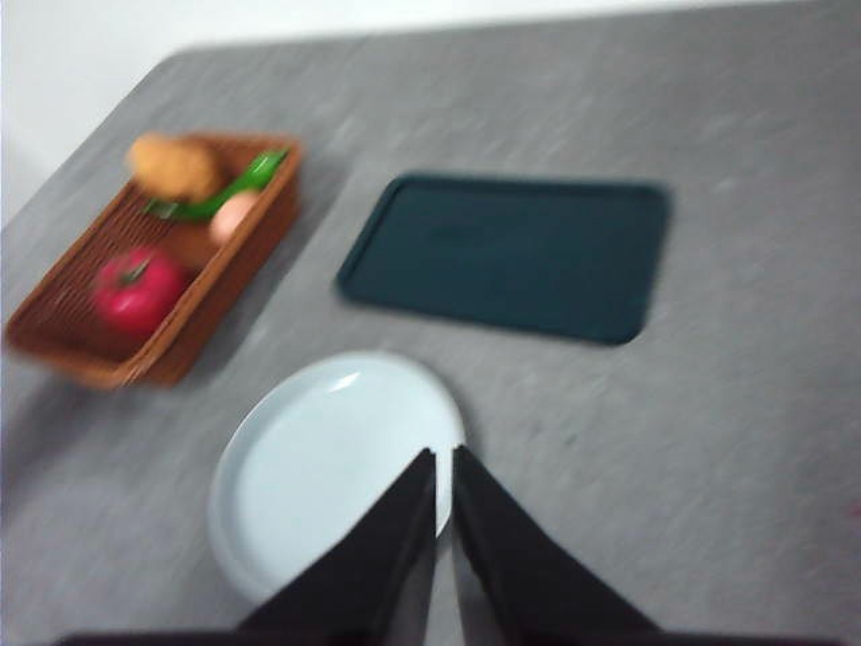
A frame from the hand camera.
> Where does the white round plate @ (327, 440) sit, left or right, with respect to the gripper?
For the white round plate @ (327, 440), it's left.
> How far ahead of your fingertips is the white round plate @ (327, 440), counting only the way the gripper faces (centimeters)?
28.4 centimeters ahead.
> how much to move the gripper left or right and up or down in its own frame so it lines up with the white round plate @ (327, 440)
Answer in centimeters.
It's 8.5 centimeters to the left and 17.4 centimeters down.
